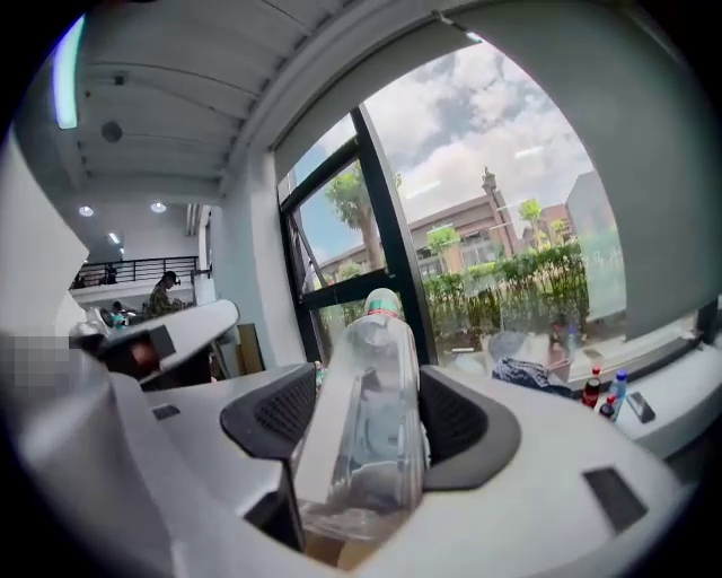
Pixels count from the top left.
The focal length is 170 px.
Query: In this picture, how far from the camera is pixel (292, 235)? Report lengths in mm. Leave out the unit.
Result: 1290
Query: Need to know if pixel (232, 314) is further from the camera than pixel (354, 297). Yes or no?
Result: no
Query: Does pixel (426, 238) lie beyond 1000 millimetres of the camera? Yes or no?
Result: no
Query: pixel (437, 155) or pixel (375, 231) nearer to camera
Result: pixel (437, 155)
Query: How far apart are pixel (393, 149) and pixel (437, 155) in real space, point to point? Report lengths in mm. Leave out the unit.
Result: 234
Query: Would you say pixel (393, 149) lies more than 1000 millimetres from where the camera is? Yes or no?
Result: no
